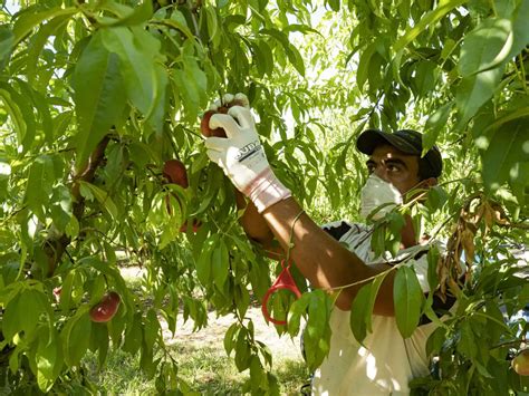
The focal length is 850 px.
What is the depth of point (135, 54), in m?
0.97
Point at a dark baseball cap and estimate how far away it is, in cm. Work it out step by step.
Location: (404, 146)
Edges: (362, 133), (442, 162)
Apparent size = √((442 - 362)² + (162 - 133)²) = 85 px
Physical size ≈ 21.3 cm
Depth = focal length × physical size / apparent size = 850 × 21.3 / 85 = 213.0 cm
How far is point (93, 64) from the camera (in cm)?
97.5
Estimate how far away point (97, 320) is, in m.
1.51
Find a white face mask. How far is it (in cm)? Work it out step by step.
Location: (378, 198)
Edges: (362, 215), (391, 184)
Apparent size = √((391 - 362)² + (215 - 184)²) = 42 px
Physical size ≈ 10.4 cm
Depth = focal length × physical size / apparent size = 850 × 10.4 / 42 = 210.5 cm
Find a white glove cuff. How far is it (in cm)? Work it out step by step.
Location: (266, 191)
Edges: (246, 195), (284, 185)
Apparent size = √((284 - 246)² + (195 - 185)²) = 39 px
Physical size ≈ 7.6 cm
Depth = focal length × physical size / apparent size = 850 × 7.6 / 39 = 165.6 cm
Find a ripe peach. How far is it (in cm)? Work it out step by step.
Location: (105, 308)
Edges: (94, 320), (117, 293)
Apparent size = √((117 - 94)² + (320 - 293)²) = 35 px
Physical size ≈ 6.3 cm
Depth = focal length × physical size / apparent size = 850 × 6.3 / 35 = 153.0 cm
